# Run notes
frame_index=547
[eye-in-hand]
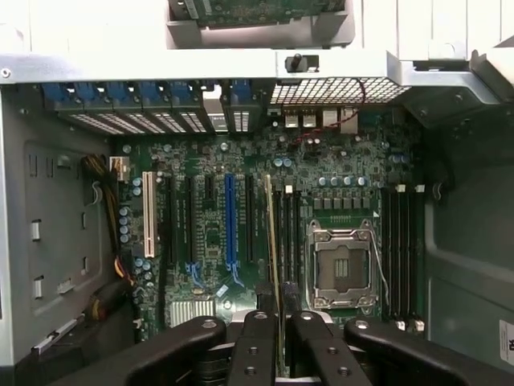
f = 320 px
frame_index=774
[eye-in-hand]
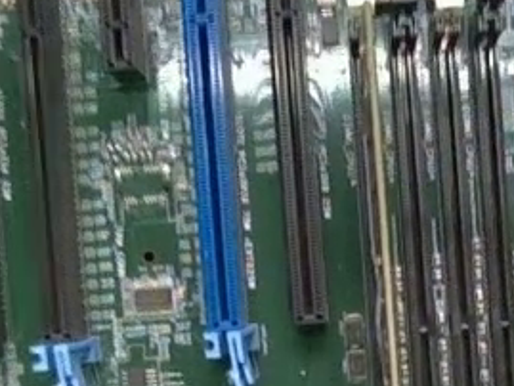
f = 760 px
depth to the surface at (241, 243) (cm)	19.2
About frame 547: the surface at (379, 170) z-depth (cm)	33.6
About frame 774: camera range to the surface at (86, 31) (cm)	20.6
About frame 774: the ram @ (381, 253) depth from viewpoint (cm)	18.8
